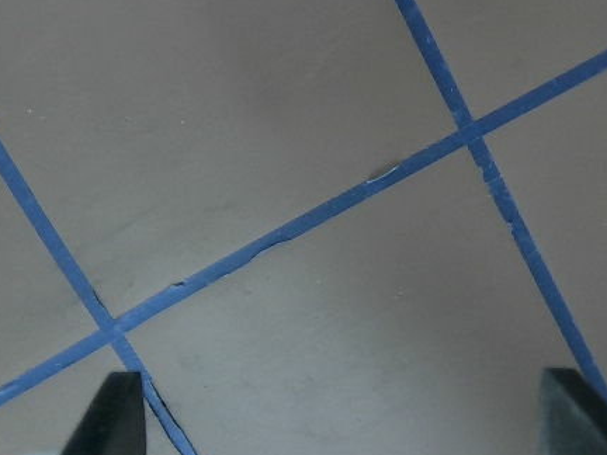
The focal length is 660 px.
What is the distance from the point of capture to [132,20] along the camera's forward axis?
357mm

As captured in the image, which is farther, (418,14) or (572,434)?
(418,14)

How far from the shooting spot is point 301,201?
0.378 meters

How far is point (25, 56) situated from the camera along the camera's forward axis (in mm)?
360

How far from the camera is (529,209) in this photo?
382 millimetres

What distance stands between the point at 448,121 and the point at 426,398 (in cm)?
16.7

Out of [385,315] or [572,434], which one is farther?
[385,315]

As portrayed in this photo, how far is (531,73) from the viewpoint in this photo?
367 mm

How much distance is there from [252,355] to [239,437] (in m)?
0.053

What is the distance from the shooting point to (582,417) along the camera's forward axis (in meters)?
0.121

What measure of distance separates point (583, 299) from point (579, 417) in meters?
0.293

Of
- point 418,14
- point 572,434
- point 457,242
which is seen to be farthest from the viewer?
point 457,242

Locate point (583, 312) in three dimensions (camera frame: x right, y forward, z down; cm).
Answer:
(16.7, 39.4, 5.1)

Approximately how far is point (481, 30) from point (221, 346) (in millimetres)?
235

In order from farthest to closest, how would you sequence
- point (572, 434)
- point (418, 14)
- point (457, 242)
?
point (457, 242)
point (418, 14)
point (572, 434)

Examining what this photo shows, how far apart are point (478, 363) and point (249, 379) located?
138 mm

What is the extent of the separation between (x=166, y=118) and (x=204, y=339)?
131mm

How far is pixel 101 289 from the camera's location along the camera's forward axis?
15.16 inches

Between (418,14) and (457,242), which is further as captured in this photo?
(457,242)

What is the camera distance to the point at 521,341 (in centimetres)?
39.7

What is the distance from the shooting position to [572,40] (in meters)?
0.364

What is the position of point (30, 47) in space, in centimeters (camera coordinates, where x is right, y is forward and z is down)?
(-15.1, 35.9, -10.0)

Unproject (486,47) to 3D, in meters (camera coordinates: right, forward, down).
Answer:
(0.102, 0.364, -0.100)
